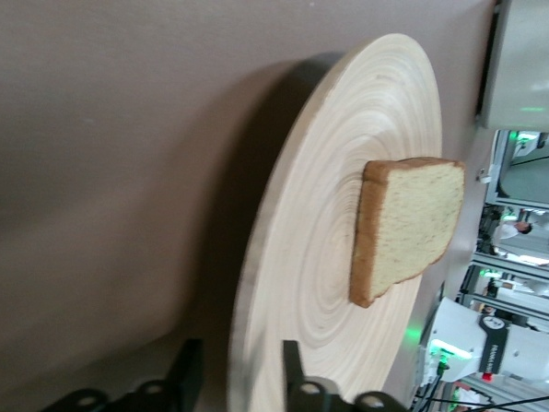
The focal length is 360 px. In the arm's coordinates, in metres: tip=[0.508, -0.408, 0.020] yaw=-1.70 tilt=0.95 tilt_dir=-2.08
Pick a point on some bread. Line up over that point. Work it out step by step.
Bread: at (407, 226)
Going straight down, the gripper lands at: (242, 360)
Gap right in the image ≈ 0.173 m
Gap up in the image ≈ 0.012 m
Image right, in the arm's axes = (cos(yaw), sin(yaw)) = (cos(-1.70), sin(-1.70)) = (-0.129, -0.992)
Image up, in the arm's axes = (-sin(yaw), cos(yaw)) = (0.992, -0.129)
Move = gap right × image right + gap up × image up = 0.173 × (-0.129, -0.992) + 0.012 × (0.992, -0.129) = (-0.010, -0.173) m
New position = tip + move = (0.508, -0.408) + (-0.010, -0.173) = (0.498, -0.581) m
Distance to move = √((-0.010)² + (-0.173)²) = 0.173 m
Lined up before the move (within 0.02 m)? 0.173 ≥ 0.02, so no
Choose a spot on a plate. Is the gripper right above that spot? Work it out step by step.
Plate: at (298, 276)
Going straight down, the gripper lands at: (242, 360)
Gap right in the image ≈ 0.055 m
Gap up in the image ≈ 0.016 m
Image right, in the arm's axes = (cos(yaw), sin(yaw)) = (cos(-1.70), sin(-1.70)) = (-0.129, -0.992)
Image up, in the arm's axes = (-sin(yaw), cos(yaw)) = (0.992, -0.129)
Move = gap right × image right + gap up × image up = 0.055 × (-0.129, -0.992) + 0.016 × (0.992, -0.129) = (0.009, -0.057) m
New position = tip + move = (0.508, -0.408) + (0.009, -0.057) = (0.517, -0.465) m
Distance to move = √(0.009² + (-0.057)²) = 0.058 m
Lined up (within 0.02 m)? 0.058 ≥ 0.02, so no
